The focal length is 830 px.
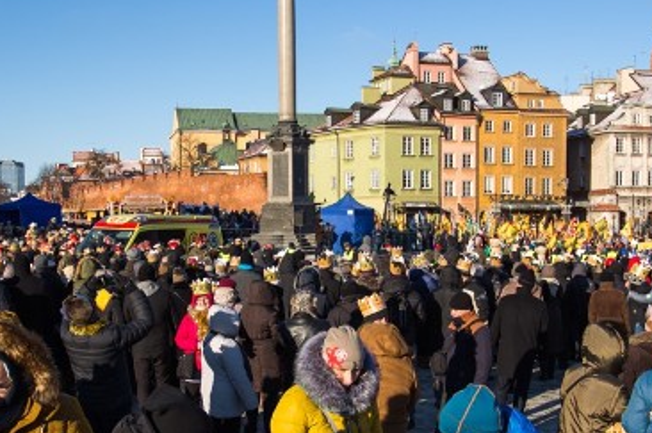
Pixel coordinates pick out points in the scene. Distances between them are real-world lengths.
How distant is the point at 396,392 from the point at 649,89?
7306cm

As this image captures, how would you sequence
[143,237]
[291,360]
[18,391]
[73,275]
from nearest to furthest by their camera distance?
[18,391] → [291,360] → [73,275] → [143,237]

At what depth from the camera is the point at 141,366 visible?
855 centimetres

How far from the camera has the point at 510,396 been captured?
10.1 meters

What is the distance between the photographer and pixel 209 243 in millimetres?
22755

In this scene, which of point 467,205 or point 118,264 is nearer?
point 118,264

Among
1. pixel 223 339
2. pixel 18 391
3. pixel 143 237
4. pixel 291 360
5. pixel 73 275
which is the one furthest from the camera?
pixel 143 237

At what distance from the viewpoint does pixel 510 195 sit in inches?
2615

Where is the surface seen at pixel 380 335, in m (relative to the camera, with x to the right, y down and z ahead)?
(0.46, 1.03, 7.17)

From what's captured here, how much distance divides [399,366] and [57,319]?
19.5 ft

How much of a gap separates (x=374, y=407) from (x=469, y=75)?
68.4 meters

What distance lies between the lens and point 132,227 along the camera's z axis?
33029 mm

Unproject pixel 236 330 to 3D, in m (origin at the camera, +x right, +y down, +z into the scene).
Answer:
(-0.85, 1.07, 7.76)

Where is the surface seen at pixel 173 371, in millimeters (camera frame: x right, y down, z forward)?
(-1652, 1677, 8887)

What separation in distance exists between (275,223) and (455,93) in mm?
42345

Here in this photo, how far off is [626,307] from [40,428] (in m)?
8.43

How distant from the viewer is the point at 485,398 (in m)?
3.54

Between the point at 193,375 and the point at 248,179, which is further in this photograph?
the point at 248,179

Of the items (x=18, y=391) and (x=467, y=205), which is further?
(x=467, y=205)

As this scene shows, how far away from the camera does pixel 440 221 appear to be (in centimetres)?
5223

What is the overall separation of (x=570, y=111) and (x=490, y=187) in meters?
19.1

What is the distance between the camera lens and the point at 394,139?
203 ft

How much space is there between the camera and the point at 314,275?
10497 mm
